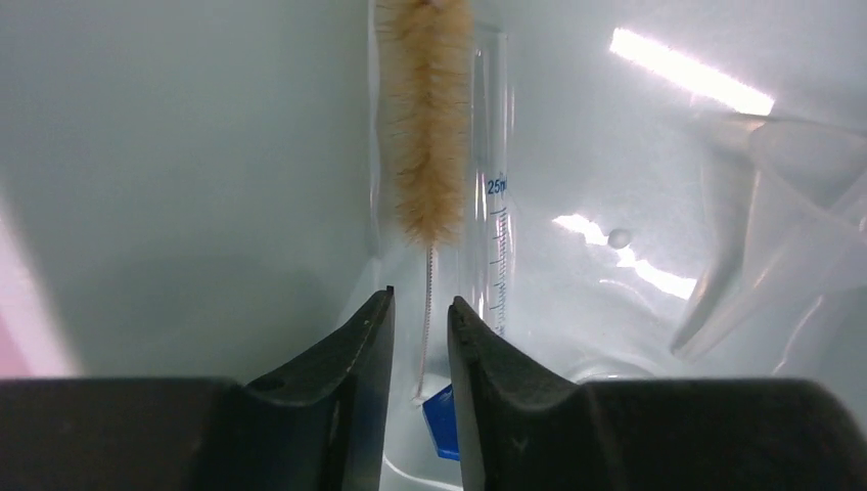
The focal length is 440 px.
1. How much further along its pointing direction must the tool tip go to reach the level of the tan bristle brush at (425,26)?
4.6cm
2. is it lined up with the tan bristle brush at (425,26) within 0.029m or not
no
